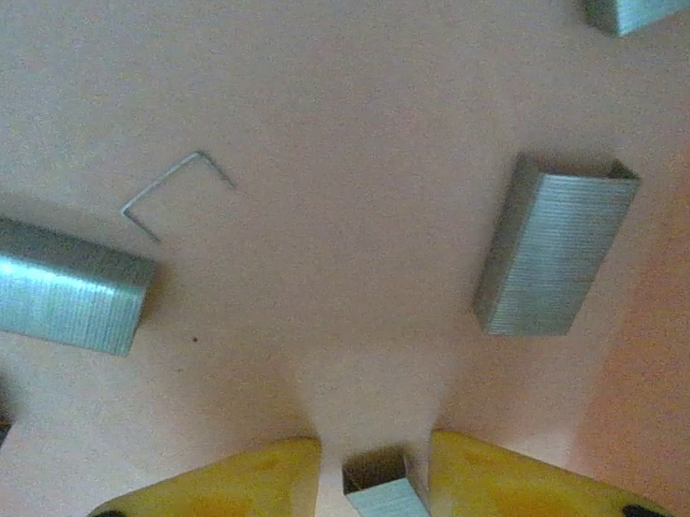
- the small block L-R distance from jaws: 0.004 metres to the right
